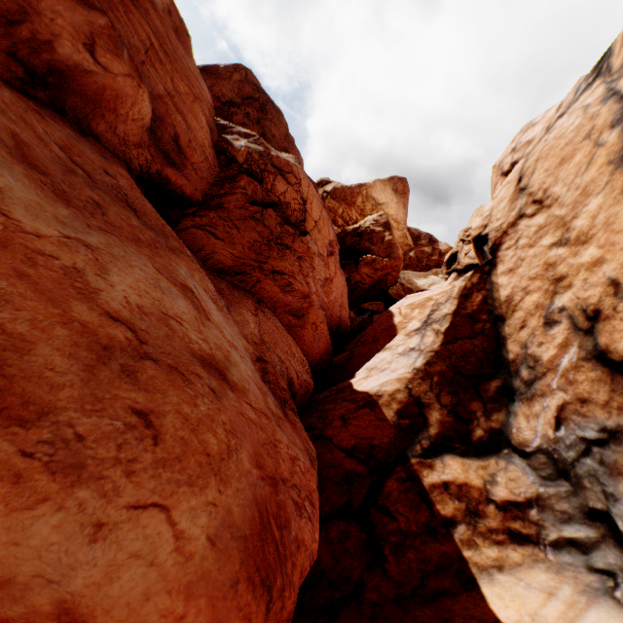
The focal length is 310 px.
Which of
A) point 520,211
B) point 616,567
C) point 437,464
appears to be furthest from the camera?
point 520,211

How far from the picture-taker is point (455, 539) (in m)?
8.16

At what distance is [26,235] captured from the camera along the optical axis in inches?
186

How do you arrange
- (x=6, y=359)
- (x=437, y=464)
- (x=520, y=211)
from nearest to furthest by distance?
1. (x=6, y=359)
2. (x=437, y=464)
3. (x=520, y=211)

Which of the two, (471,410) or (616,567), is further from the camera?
(471,410)

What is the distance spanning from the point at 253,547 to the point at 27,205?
6452 mm

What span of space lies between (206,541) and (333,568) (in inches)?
227

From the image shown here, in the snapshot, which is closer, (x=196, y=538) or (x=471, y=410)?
(x=196, y=538)

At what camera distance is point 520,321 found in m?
10.5

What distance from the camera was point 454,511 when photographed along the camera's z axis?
8.60 meters

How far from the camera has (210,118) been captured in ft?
63.7

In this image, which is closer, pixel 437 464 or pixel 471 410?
pixel 437 464

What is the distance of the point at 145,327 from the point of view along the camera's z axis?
5355mm

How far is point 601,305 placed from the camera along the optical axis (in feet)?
25.9

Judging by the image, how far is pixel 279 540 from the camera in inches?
196

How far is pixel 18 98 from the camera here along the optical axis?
26.0 feet

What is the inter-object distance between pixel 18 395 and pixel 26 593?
6.51 feet

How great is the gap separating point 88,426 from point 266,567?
10.4ft

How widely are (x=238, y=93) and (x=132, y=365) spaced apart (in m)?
43.7

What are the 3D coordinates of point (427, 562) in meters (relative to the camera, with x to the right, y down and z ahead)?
(2.95, 6.36, 7.90)

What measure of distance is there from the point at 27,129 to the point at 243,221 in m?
10.3

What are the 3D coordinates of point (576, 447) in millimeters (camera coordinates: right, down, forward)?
(6846, 3505, 8039)

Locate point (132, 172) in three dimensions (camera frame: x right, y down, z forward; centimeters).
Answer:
(-738, -573, 1288)
